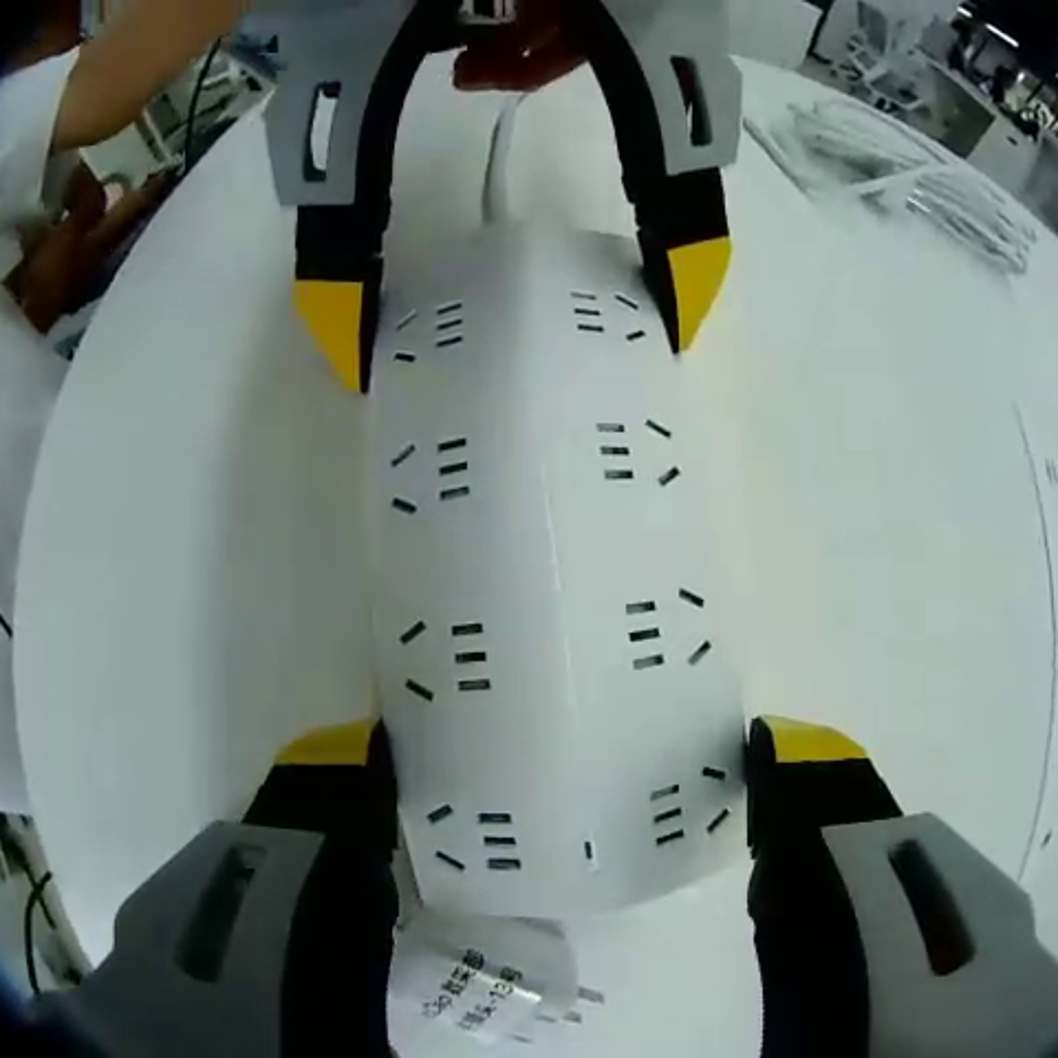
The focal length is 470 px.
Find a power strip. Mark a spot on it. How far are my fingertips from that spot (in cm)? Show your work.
Where the fingertips would meet: pixel (610, 716), depth ≈ 12.8 cm
Power strip: pixel (541, 596), depth ≈ 10.4 cm
Ahead = object depth - fingertip depth = 10.4 - 12.8 = -2.4 cm
Right of the fingertips ≈ -1.8 cm
Down from the fingertips ≈ -4.0 cm
Total distance = √(ahead² + right² + down²) = √((-2.4)² + (-1.8)² + (-4.0)²) = 5.0 cm
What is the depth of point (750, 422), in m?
0.153
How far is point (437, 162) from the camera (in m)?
0.183
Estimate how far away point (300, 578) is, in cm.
13.0
